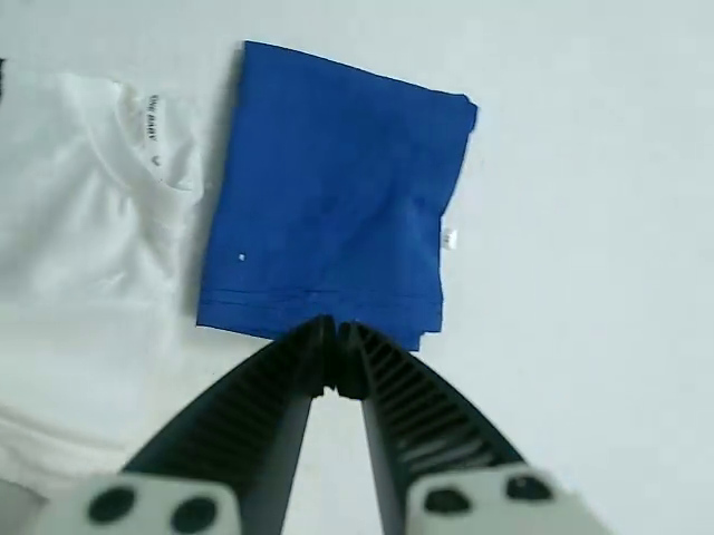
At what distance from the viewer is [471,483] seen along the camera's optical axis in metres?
0.077

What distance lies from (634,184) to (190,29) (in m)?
0.323

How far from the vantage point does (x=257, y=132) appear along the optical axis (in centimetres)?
28.1

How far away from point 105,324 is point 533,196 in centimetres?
28.2

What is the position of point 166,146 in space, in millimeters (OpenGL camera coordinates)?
(-114, 69, -285)

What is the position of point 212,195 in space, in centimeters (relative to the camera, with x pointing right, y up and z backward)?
(-9.0, 4.2, -29.0)

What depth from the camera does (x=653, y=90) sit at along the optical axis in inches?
15.30

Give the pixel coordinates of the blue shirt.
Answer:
(335, 190)

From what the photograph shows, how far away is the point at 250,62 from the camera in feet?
0.938

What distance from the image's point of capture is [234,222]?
0.273m

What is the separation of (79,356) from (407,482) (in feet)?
0.805

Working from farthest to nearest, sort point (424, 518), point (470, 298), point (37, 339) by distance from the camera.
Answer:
point (470, 298)
point (37, 339)
point (424, 518)

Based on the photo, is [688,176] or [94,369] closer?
[94,369]

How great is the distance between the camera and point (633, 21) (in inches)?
15.22

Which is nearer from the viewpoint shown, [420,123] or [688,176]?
[420,123]

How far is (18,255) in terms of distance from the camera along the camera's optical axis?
0.261 meters

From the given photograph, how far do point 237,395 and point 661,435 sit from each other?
375 millimetres

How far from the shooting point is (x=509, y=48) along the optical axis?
13.94 inches
